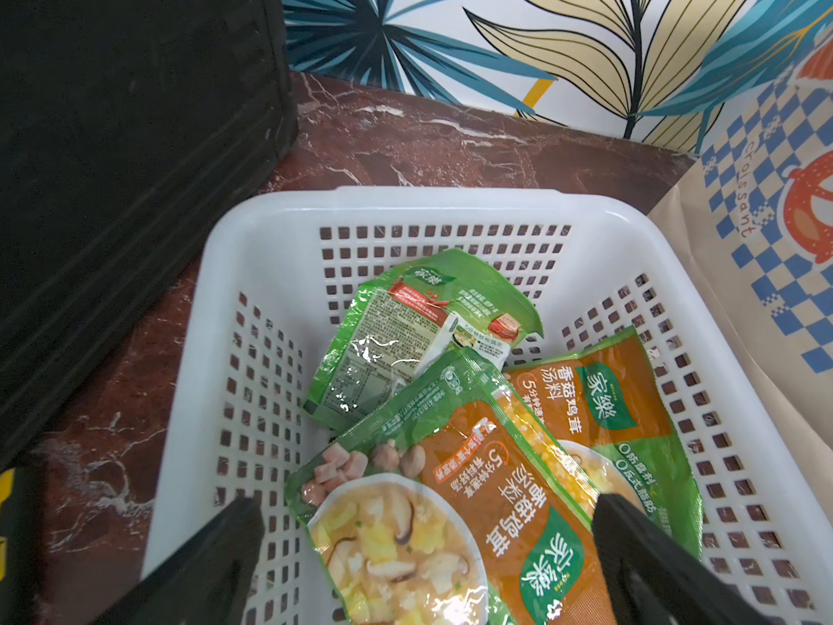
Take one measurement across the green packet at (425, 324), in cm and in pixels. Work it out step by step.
Physical span: about 14.0 cm
Edge pixels: (319, 367), (516, 289)
Span in pixels = sqrt((516 - 319)^2 + (367 - 289)^2) = 212 px
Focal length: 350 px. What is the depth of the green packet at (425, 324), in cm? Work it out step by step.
Distance = focal length * physical span / span in pixels = 350 * 14.0 / 212 = 23.1 cm
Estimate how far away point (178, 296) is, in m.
0.263
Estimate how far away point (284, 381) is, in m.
0.206
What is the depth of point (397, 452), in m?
0.204
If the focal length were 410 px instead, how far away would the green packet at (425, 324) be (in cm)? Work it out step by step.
Distance = focal length * physical span / span in pixels = 410 * 14.0 / 212 = 27.1 cm
